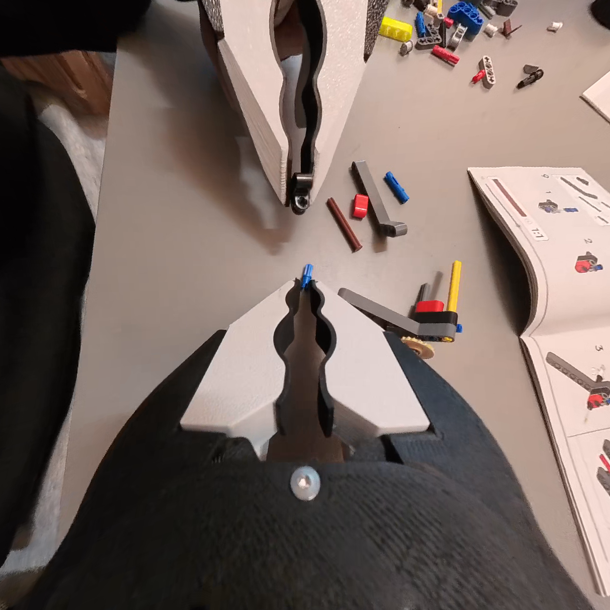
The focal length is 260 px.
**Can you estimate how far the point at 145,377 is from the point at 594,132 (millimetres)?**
393mm

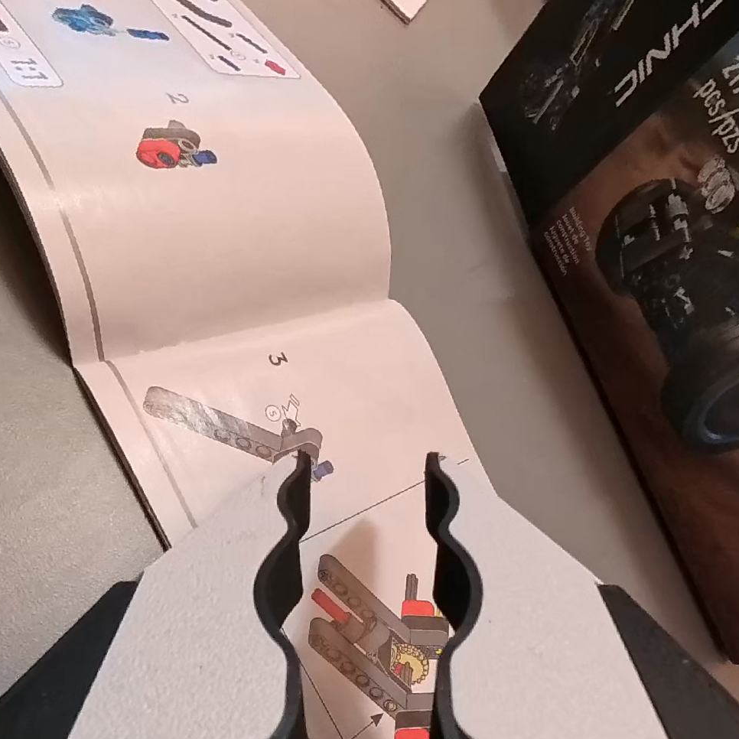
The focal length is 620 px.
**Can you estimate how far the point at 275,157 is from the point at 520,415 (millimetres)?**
115mm

